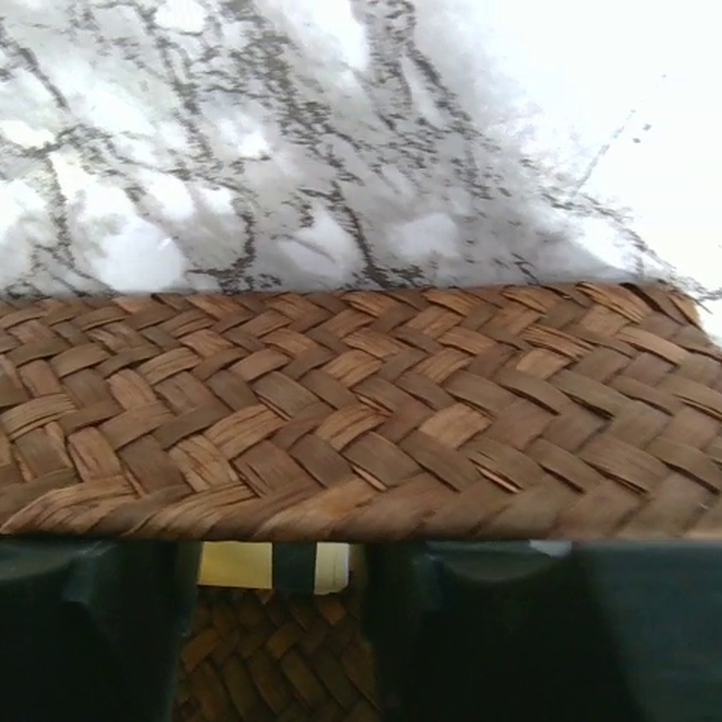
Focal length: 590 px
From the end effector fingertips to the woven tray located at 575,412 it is 0.075 meters.
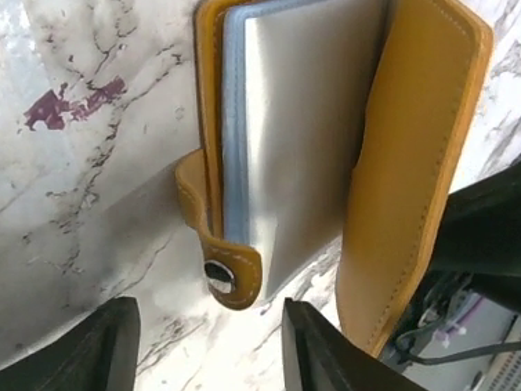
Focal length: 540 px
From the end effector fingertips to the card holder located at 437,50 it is 0.088 meters.
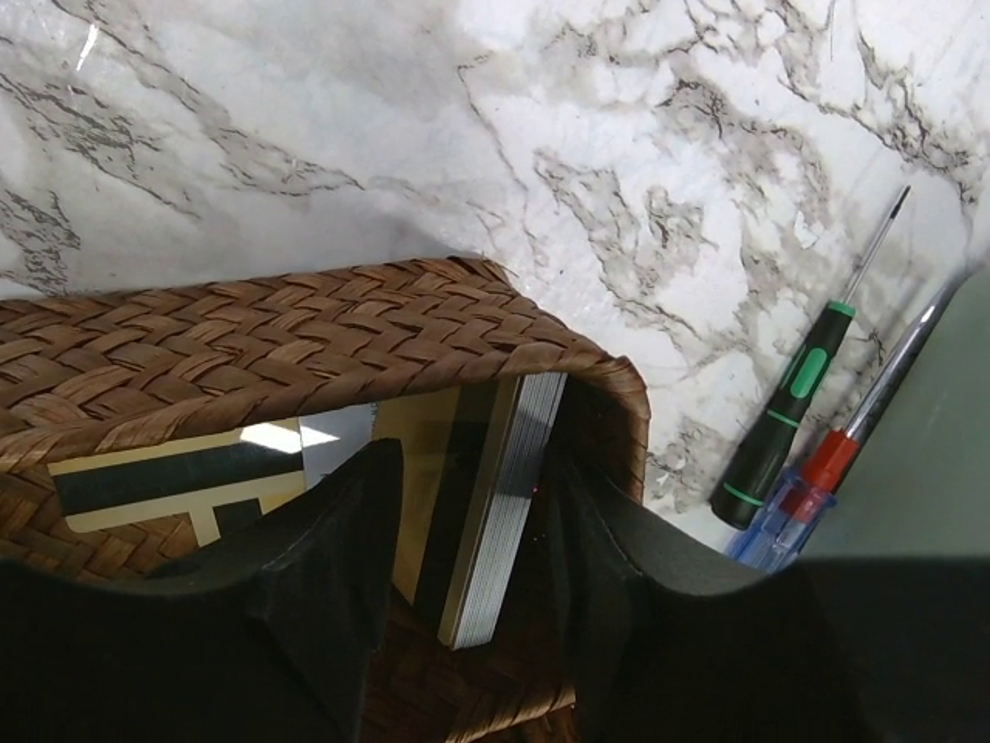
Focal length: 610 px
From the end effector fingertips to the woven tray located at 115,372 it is 0.077 meters.
